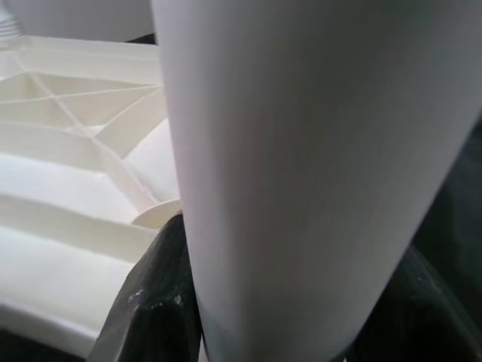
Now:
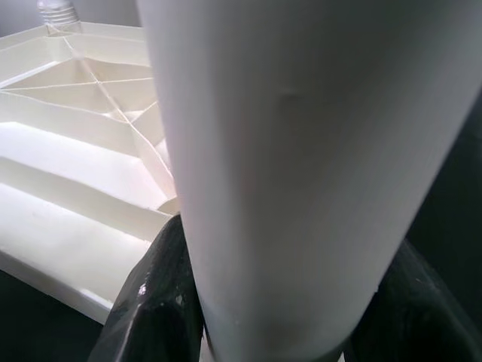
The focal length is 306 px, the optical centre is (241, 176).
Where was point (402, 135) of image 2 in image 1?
[410, 131]
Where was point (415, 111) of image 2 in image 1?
[423, 104]
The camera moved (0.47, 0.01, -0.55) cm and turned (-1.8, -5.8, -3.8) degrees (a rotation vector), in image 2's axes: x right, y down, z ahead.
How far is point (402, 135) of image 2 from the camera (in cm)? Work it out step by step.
In image 1: (410, 131)
Lens distortion: small
Without the rotation = (410, 131) rotated by (1.8, 5.8, 3.8) degrees = (457, 131)
Disparity in x = 457 - 402 = 55 px
Pixels from centre = 457 - 241 = 216 px
Depth = (focal length × move right - pixels from centre × move ahead) / disparity = (306 × 0.47 - 216 × (-0.55)) / 55 = (143.82 - (-118.8)) / 55 = 262.62 / 55 = 4.8 cm
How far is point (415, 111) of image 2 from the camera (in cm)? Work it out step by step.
In image 1: (423, 104)
Lens distortion: small
Without the rotation = (423, 104) rotated by (1.8, 5.8, 3.8) degrees = (475, 103)
Disparity in x = 475 - 415 = 60 px
Pixels from centre = 475 - 241 = 234 px
Depth = (focal length × move right - pixels from centre × move ahead) / disparity = (306 × 0.47 - 234 × (-0.55)) / 60 = (143.82 - (-128.7)) / 60 = 272.52 / 60 = 4.5 cm
